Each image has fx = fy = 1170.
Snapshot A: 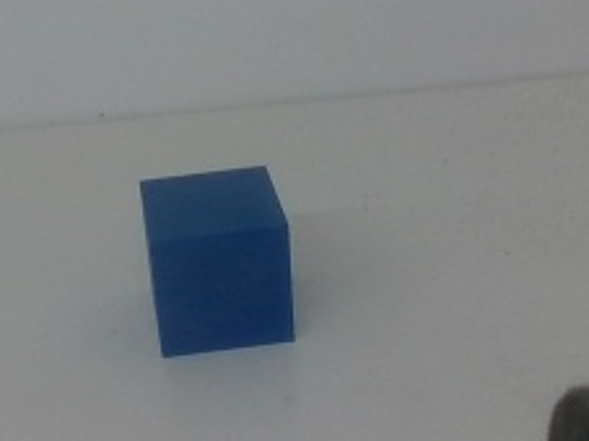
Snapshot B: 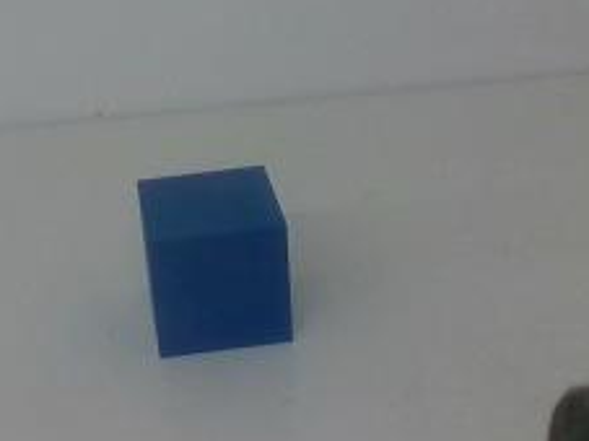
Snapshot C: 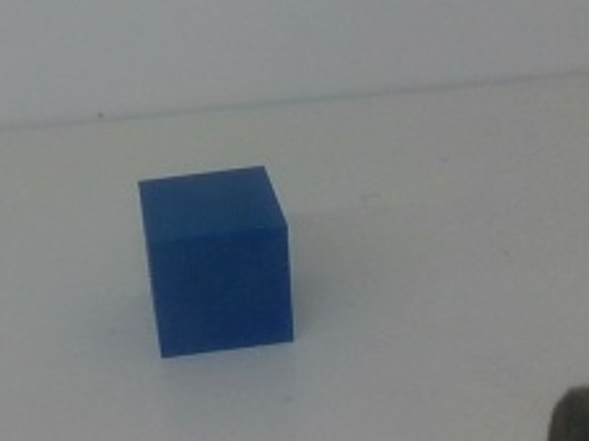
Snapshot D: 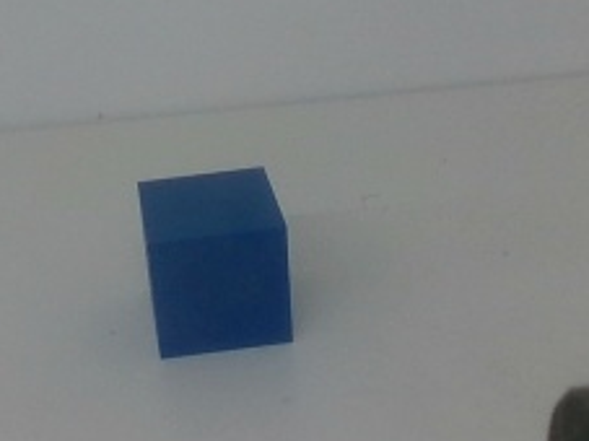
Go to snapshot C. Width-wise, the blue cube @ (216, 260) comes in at 51 mm.
